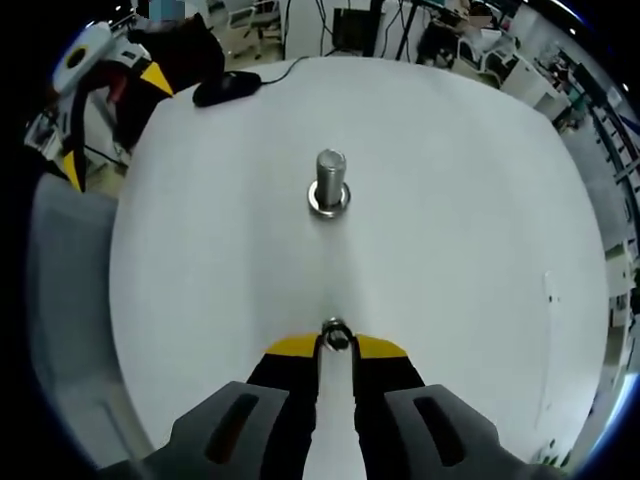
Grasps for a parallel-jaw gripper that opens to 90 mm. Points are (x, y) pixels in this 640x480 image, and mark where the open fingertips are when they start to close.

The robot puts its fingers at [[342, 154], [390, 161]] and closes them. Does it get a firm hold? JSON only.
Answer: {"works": false, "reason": "misses"}

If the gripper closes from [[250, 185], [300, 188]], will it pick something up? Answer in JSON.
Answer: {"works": false, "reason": "misses"}

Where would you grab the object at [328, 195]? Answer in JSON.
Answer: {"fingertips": [[302, 183], [356, 188]]}

